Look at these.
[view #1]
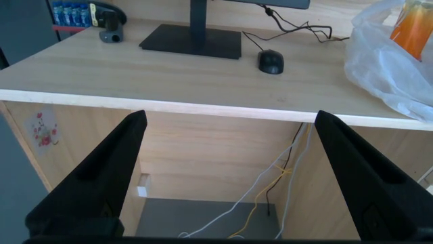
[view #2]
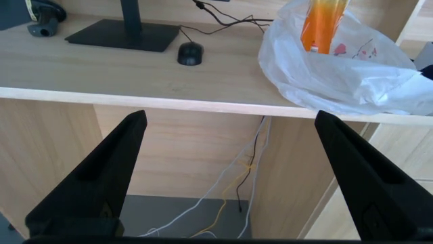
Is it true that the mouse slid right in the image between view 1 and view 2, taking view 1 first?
no

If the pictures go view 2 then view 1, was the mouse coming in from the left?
yes

